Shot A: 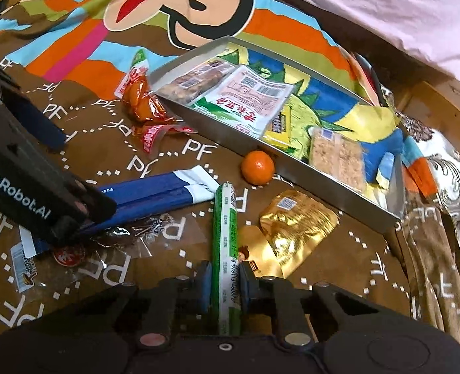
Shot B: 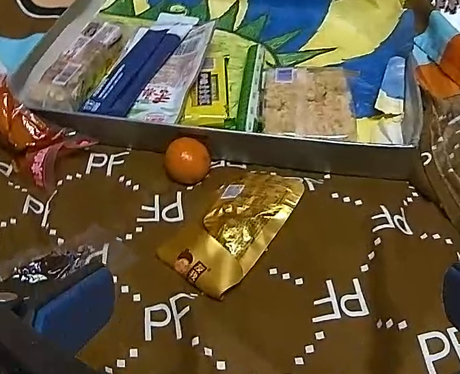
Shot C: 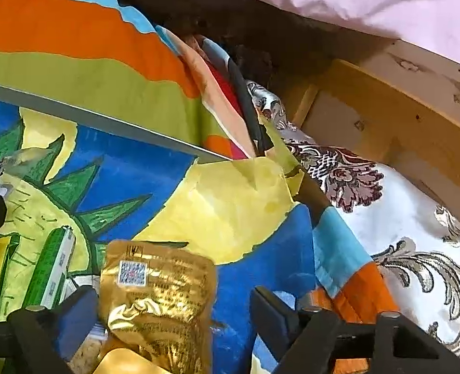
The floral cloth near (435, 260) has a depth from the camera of 21.8 cm.
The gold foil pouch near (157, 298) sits 15.9 cm from the camera.
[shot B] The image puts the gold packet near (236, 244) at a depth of 30.0 cm.
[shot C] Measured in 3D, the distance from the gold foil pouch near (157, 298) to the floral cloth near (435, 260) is 18.7 cm.
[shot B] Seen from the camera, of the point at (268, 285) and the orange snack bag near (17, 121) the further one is the orange snack bag near (17, 121).
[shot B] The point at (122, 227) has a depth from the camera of 33.1 cm.
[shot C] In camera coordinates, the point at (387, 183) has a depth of 28.7 cm.
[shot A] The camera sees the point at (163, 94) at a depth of 27.3 cm.
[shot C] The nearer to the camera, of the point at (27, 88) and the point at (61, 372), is the point at (61, 372).
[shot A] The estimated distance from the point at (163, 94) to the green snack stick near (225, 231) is 19.4 cm.
